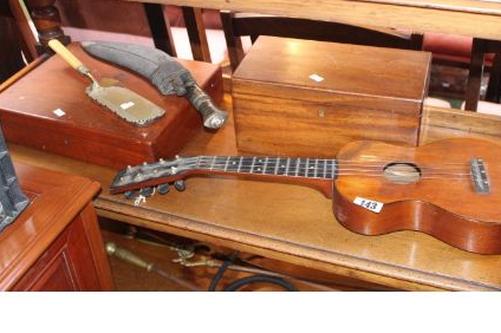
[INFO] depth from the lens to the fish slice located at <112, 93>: 175 cm
